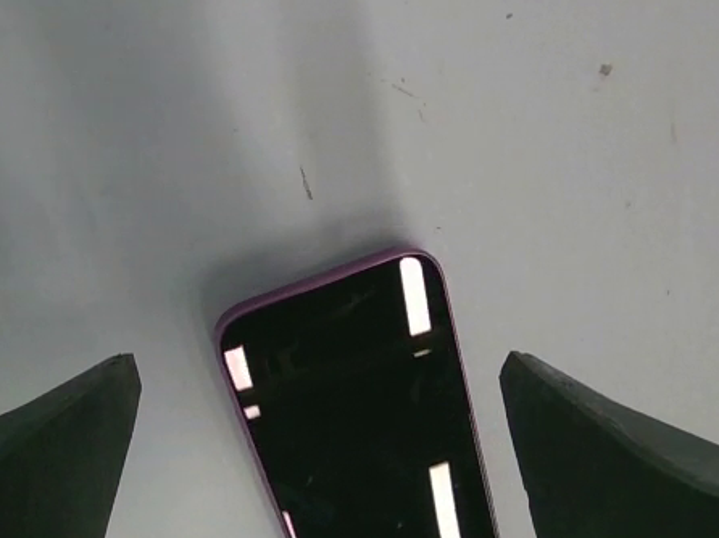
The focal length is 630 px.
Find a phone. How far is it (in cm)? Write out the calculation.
Position in the image: (342, 364)
Opposite edges: (271, 495), (473, 422)
Size in pixels = sqrt((473 - 271)^2 + (495 - 422)^2) = 215 px
Real size: about 7.1 cm
Depth = focal length * real size / size in pixels = 630 * 7.1 / 215 = 20.8 cm
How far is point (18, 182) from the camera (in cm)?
15.8
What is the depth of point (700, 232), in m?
0.23
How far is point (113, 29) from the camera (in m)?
0.16
